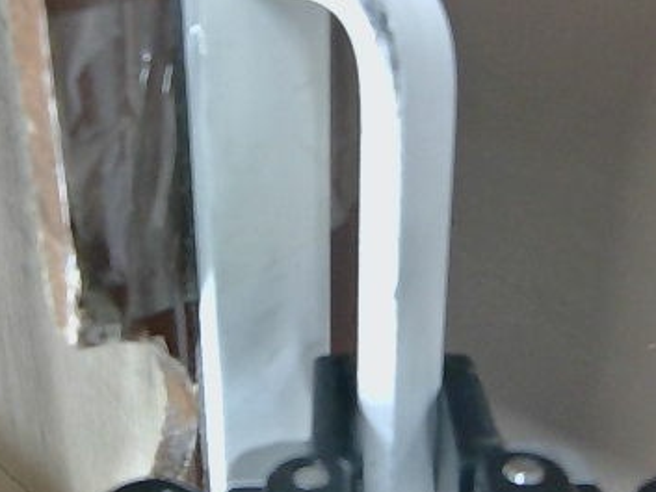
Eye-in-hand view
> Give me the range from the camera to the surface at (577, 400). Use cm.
Its depth is about 30.9 cm.
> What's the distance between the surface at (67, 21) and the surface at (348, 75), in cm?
roughly 4.6 cm
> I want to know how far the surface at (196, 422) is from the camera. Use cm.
It's roughly 15.2 cm from the lens.
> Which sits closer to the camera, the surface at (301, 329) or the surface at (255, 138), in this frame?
Closer: the surface at (255, 138)
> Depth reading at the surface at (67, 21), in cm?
It's about 11.0 cm away.
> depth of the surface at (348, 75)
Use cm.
Depth: 13.7 cm.
